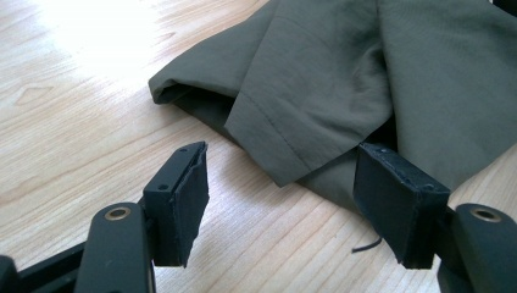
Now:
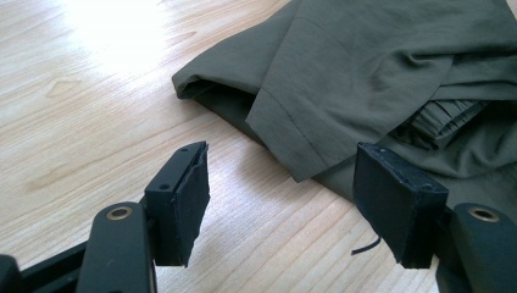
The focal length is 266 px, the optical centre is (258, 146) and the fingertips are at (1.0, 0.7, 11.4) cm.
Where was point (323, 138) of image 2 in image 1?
[305, 142]
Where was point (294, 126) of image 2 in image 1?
[274, 130]
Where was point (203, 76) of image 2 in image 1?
[179, 80]
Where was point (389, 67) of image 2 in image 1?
[370, 67]
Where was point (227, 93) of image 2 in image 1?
[205, 97]
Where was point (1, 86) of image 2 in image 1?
out of view
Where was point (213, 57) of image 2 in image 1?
[191, 60]
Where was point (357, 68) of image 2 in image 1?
[339, 68]
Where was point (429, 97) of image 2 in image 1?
[408, 97]
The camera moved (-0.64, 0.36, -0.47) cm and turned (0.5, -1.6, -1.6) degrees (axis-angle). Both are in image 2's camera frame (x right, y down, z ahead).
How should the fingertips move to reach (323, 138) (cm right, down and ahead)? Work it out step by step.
Same point in image 1: (305, 142)
Lens distortion: small
With the camera's turn undone = (305, 142) rotated by (-0.5, 1.6, 1.6) degrees = (313, 146)
Disparity in x = 313 − 323 = -10 px
Pixels from centre = 313 − 258 = 55 px
Depth = (focal length × move right − pixels from centre × move ahead) / disparity = (266 × (-0.64) − 55 × (-0.47)) / (-10) = (-170.24 − (-25.85)) / (-10) = -144.39 / (-10) = 14.4 cm
Right of the camera = (x − centre x) × depth / focal length = (323 − 258) × 14.4 / 266 = 3.5 cm
Down from the camera = (y − centre y) × depth / focal length = (138 − 146) × 14.4 / 266 = -0.4 cm
Offset = (right, down, depth) − fingertips = (3.5, -0.4, 14.4) − (1.0, 0.7, 11.4) = (2.5, -1.1, 3.0) cm
Would closing now pinch that exact spot? no
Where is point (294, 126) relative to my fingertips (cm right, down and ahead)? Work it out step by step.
Same point in image 1: (274, 130)
Lens distortion: small
With the camera's turn undone = (274, 130) rotated by (-0.5, 1.6, 1.6) degrees = (282, 133)
Disparity in x = 282 − 294 = -12 px
Pixels from centre = 282 − 258 = 24 px
Depth = (focal length × move right − pixels from centre × move ahead) / disparity = (266 × (-0.64) − 24 × (-0.47)) / (-12) = (-170.24 − (-11.28)) / (-12) = -158.96 / (-12) = 13.2 cm
Right of the camera = (x − centre x) × depth / focal length = (294 − 258) × 13.2 / 266 = 1.8 cm
Down from the camera = (y − centre y) × depth / focal length = (126 − 146) × 13.2 / 266 = -1.0 cm
Offset = (right, down, depth) − fingertips = (1.8, -1.0, 13.2) − (1.0, 0.7, 11.4) = (0.8, -1.7, 1.8) cm
Would closing now pinch that exact spot? no
